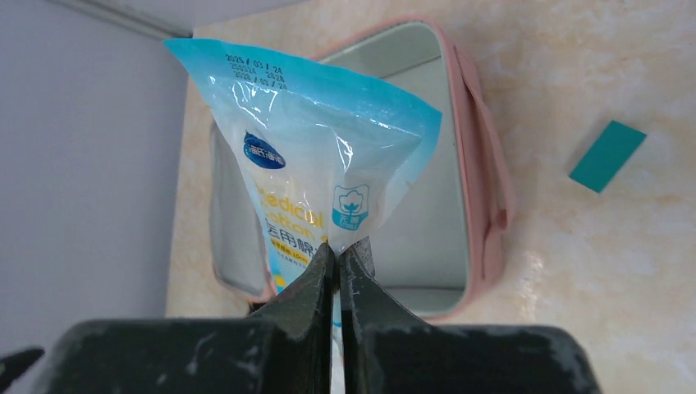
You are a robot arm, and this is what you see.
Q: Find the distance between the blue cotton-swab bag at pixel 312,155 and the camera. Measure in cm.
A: 13
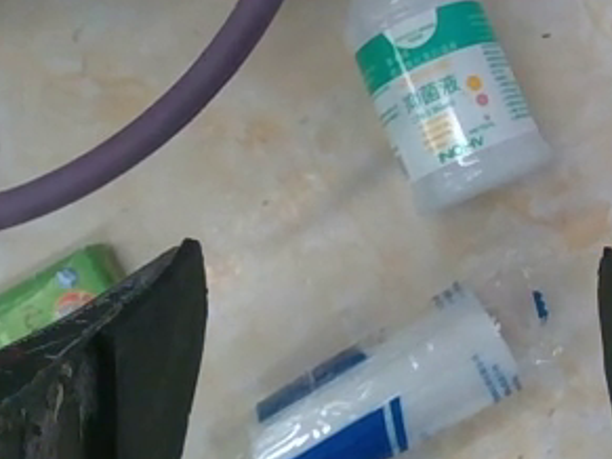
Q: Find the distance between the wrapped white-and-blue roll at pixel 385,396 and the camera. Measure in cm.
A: 27
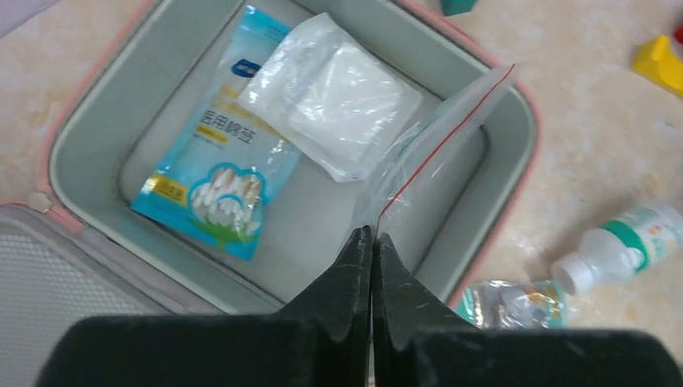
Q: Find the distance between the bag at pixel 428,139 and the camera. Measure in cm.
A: 15
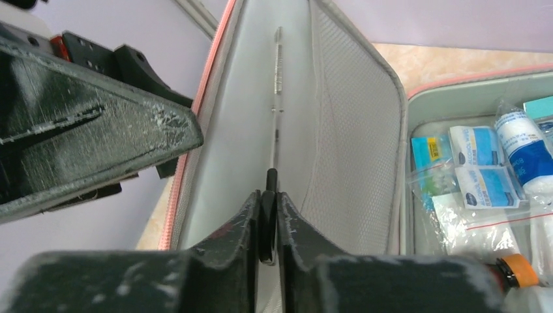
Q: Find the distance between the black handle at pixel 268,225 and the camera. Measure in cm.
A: 12
